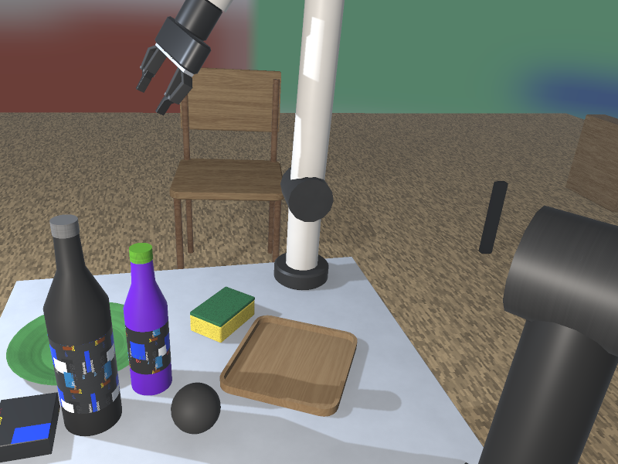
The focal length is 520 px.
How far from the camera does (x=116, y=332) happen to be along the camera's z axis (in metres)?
0.902

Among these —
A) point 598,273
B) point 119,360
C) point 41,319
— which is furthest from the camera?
point 41,319

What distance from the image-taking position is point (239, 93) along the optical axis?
220.8 cm

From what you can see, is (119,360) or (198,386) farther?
(119,360)

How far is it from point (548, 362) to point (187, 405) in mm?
467

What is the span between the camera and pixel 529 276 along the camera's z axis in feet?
1.243

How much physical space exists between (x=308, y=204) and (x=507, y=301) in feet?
2.048

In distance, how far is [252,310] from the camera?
969 millimetres

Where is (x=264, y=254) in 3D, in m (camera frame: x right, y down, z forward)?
(-0.214, 0.106, 2.531)

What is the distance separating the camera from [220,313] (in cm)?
91.0

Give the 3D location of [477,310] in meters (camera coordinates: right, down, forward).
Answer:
(0.707, 0.328, 2.197)

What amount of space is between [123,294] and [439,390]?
0.610 meters

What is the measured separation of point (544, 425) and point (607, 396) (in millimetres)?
1655

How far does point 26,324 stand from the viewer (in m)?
0.913

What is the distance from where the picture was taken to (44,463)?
661 millimetres

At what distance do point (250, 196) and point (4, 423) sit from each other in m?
1.374

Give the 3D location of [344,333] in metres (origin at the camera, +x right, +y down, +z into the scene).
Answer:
(0.063, 0.179, 0.923)

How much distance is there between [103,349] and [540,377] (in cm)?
51.5

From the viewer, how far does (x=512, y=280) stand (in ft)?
1.268

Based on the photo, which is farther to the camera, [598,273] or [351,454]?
[351,454]

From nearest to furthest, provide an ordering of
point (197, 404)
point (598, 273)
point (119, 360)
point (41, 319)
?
1. point (598, 273)
2. point (197, 404)
3. point (119, 360)
4. point (41, 319)

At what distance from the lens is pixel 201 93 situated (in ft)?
7.191
